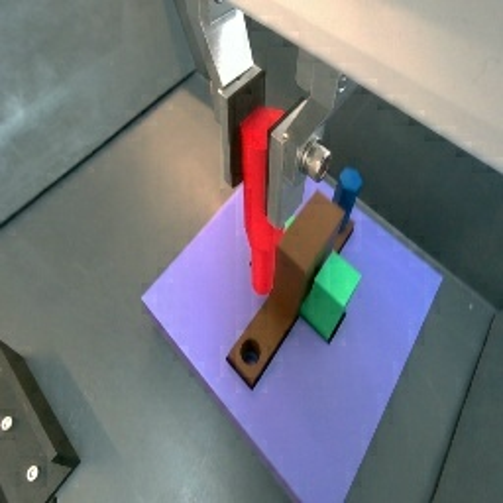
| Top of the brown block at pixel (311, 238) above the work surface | 133mm |
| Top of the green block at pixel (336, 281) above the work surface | 108mm |
